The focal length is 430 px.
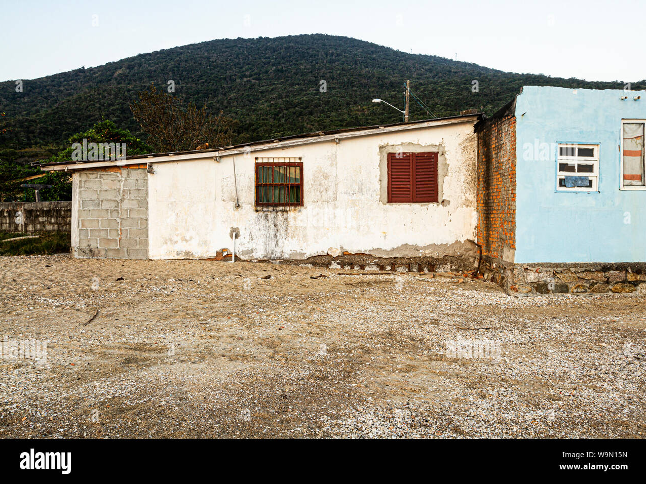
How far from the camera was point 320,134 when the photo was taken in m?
10.6

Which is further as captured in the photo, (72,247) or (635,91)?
(72,247)

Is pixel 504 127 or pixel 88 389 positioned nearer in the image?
pixel 88 389

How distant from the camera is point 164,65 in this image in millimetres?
59417

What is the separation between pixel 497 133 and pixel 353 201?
364 centimetres

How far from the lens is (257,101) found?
142 feet

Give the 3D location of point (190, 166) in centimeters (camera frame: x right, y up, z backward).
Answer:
(-341, 195, -1110)

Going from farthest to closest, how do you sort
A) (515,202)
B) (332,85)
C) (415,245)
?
(332,85) → (415,245) → (515,202)

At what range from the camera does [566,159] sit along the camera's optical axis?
28.2 feet

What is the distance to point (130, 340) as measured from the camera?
560 cm

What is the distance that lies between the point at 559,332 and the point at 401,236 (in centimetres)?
505

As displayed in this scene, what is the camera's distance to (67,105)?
138ft

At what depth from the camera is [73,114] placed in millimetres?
39513

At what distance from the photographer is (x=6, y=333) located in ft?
19.1

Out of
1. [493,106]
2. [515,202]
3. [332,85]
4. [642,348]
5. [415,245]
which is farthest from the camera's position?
[332,85]

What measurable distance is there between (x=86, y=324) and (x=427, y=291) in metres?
6.21

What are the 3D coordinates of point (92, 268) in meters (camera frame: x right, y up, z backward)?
(-5.44, -0.63, -10.19)

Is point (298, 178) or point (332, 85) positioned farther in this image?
point (332, 85)

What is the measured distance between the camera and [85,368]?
178 inches

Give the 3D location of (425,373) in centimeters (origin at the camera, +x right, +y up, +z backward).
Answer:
(109, -140, -455)

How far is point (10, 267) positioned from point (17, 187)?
49.5 ft

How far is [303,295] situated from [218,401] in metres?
4.63
